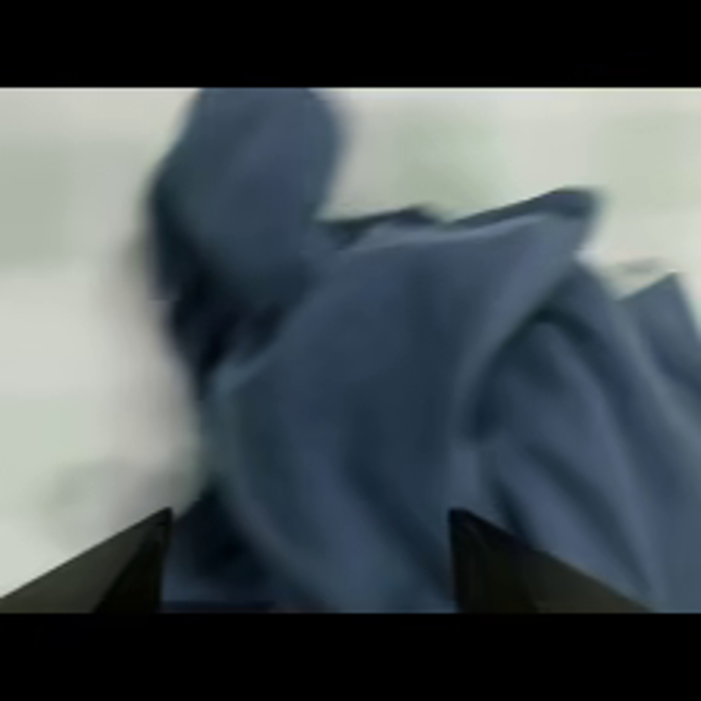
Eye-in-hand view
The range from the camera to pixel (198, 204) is 10.4 inches.
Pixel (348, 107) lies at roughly 11.4 inches from the camera.
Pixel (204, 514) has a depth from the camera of 10.6 inches.
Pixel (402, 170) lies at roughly 11.6 inches from the camera.
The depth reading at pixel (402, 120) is 11.6 inches.
